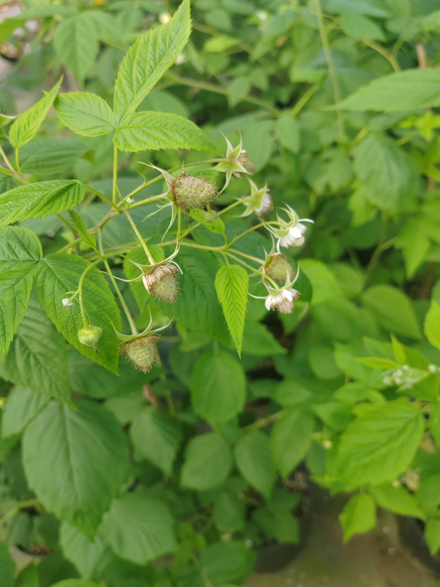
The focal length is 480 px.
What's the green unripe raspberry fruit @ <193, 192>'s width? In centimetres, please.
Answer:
Approximately 1.2 centimetres
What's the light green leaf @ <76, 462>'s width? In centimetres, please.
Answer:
Approximately 5.3 centimetres
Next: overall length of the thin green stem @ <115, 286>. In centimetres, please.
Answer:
Approximately 3.7 centimetres
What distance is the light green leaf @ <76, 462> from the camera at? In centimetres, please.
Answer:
Approximately 24.4 centimetres
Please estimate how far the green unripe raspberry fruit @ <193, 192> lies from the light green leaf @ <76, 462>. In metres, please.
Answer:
Approximately 0.162 metres
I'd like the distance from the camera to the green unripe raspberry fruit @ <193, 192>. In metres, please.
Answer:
Approximately 0.151 metres
